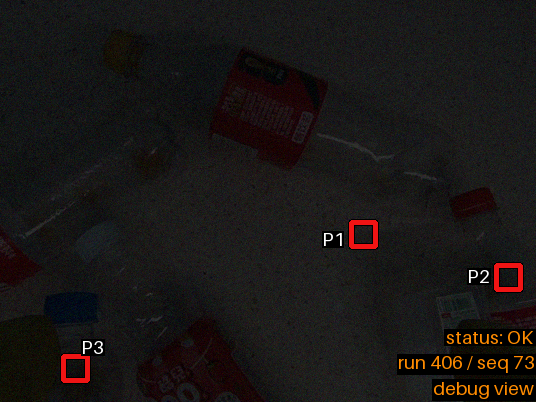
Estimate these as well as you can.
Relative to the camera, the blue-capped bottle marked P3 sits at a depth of 21.7 cm.
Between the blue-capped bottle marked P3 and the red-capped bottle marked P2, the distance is 28.1 cm.
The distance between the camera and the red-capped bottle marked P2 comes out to 27.7 cm.
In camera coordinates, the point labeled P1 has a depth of 31.8 cm.
